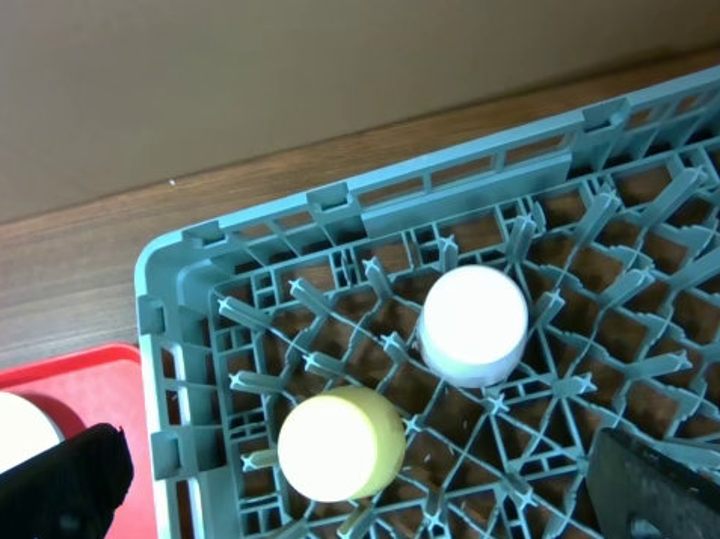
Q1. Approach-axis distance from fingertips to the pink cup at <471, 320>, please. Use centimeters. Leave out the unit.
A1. 16.7

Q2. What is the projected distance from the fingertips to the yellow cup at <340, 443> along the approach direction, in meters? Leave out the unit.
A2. 0.134

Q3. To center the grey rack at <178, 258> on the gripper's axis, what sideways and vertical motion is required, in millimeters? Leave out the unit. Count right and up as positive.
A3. -136, -75

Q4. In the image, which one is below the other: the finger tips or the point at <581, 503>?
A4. the point at <581, 503>

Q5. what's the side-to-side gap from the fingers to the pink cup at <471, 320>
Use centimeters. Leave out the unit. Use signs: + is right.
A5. 6.4

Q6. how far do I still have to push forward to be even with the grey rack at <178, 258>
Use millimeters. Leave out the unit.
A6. 270

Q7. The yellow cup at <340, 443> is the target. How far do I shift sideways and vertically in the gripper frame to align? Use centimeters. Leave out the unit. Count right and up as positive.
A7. -0.9, -12.8

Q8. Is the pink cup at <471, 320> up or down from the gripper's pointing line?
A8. down

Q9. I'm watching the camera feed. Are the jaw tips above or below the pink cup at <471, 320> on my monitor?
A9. below

